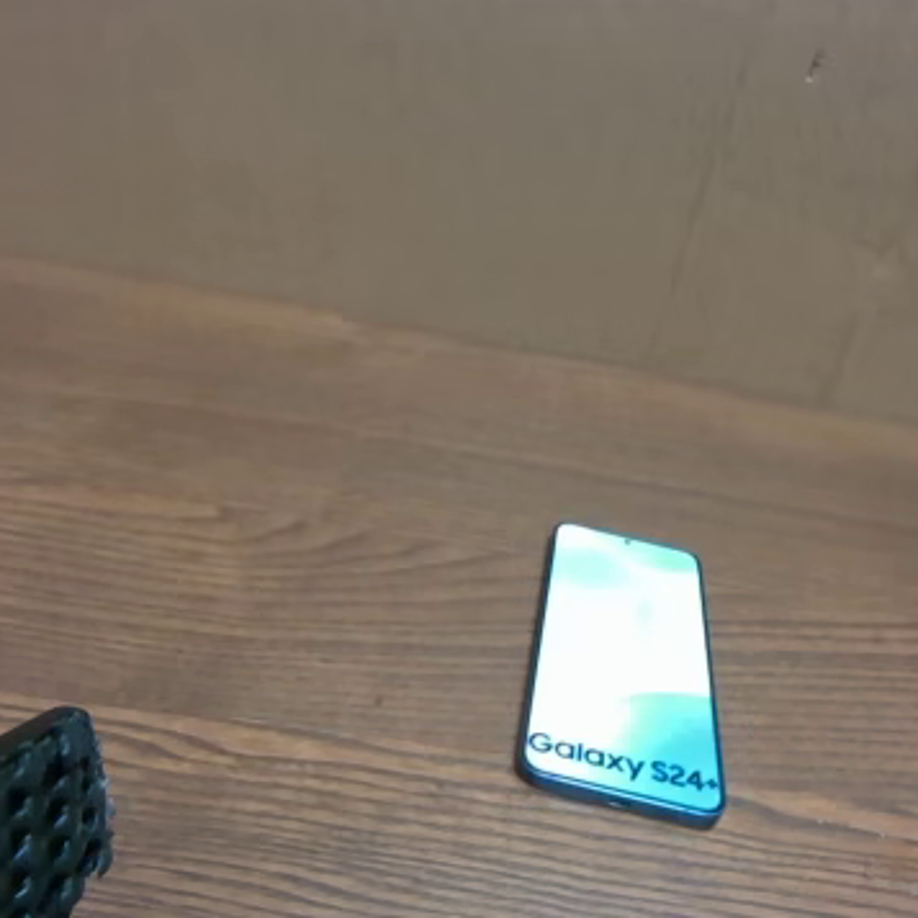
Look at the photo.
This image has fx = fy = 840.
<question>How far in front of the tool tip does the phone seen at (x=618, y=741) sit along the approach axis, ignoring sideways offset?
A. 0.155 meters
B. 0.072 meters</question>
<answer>A</answer>
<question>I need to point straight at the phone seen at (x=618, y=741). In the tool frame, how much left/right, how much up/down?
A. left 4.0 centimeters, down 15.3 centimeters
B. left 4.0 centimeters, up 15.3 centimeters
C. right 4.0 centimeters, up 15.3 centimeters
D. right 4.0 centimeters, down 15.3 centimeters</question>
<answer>D</answer>
